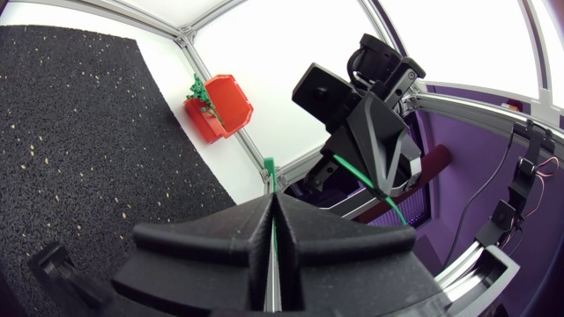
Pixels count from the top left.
Operator: What's the distance from my viewpoint to pixel x=371, y=61?
Robot: Approximately 20.1 centimetres.
Operator: Guess how far pixel x=156, y=130 is from the lens.
Robot: Approximately 30.7 centimetres.
Operator: depth of pixel x=129, y=239
Robot: Approximately 15.6 centimetres.
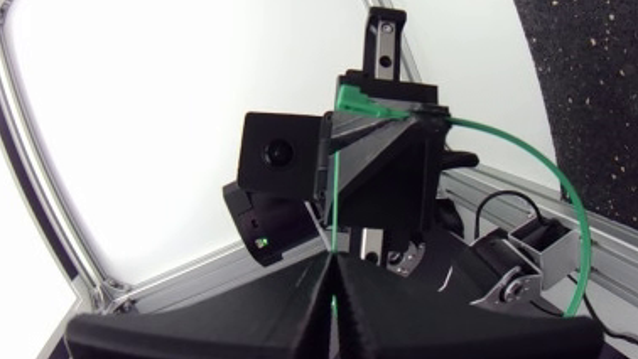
Operator: What's the distance from my viewpoint to pixel x=151, y=145?
Robot: Approximately 68.5 centimetres.
Operator: Guess how far pixel x=319, y=103 is from the lens.
Robot: Approximately 72.5 centimetres.
Operator: depth of pixel x=363, y=206
Robot: Approximately 16.2 centimetres.
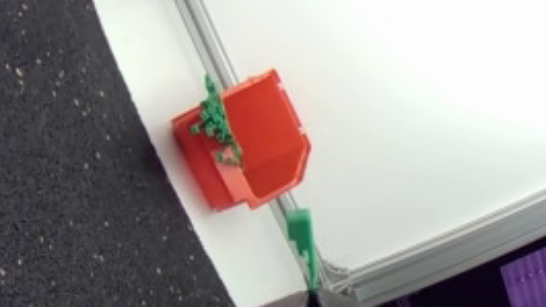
Operator: What's the distance from my viewpoint to pixel x=36, y=89?
Robot: Approximately 33.8 centimetres.
Operator: Guess how far pixel x=489, y=223 is from the lens.
Robot: Approximately 81.1 centimetres.
Operator: depth of pixel x=359, y=128
Robot: Approximately 85.0 centimetres.
